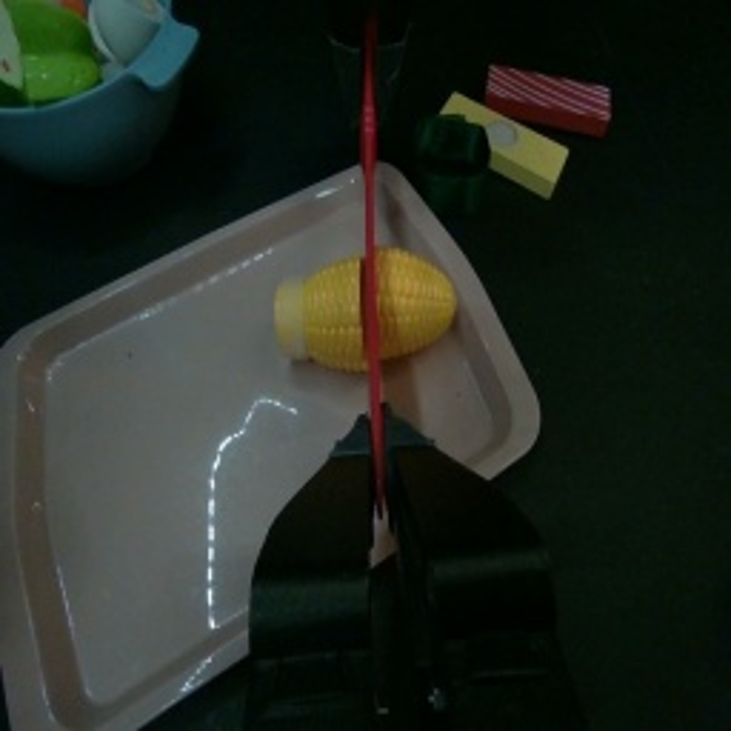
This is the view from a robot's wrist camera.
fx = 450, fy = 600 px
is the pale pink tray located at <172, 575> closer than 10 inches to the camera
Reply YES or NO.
YES

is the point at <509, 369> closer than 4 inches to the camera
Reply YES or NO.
NO

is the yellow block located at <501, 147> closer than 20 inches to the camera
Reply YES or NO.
YES

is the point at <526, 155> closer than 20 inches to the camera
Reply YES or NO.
YES

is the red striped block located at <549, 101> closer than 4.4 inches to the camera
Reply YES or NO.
NO

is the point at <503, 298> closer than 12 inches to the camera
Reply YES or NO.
YES

